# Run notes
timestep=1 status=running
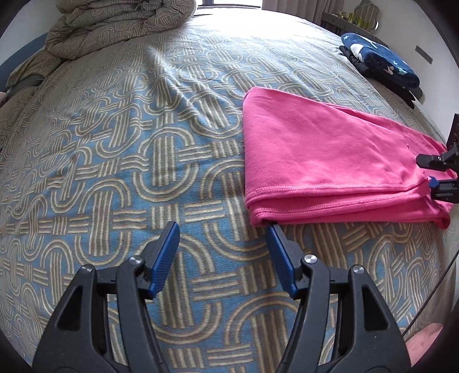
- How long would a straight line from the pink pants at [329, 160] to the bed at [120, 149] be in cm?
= 21.5
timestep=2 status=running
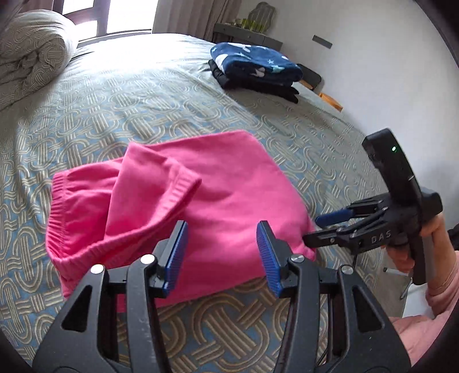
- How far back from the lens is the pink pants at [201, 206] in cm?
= 17.8
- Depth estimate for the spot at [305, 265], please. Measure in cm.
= 6.7
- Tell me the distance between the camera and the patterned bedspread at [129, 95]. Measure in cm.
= 31.8
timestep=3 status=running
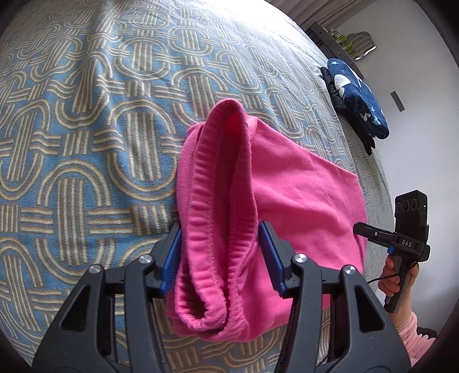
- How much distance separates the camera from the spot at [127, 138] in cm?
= 12.2
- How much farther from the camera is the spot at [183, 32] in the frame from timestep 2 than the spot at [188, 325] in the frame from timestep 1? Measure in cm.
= 160.5
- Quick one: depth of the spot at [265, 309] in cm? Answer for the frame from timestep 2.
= 14.5
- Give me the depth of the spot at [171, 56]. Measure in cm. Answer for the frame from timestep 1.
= 29.4
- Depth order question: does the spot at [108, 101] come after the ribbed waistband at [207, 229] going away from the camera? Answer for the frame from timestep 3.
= yes
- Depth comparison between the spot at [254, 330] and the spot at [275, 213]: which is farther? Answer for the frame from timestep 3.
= spot at [275, 213]
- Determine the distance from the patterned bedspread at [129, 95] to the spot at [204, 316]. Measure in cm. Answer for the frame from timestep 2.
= 41.8
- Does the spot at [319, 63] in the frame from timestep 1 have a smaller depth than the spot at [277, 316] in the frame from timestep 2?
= no
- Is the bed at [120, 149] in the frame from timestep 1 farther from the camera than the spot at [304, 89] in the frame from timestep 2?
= no
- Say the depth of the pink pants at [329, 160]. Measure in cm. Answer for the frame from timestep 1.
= 14.2
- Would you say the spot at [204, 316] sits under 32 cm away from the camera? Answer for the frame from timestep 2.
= yes
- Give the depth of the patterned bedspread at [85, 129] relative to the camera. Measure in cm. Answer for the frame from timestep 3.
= 10.5
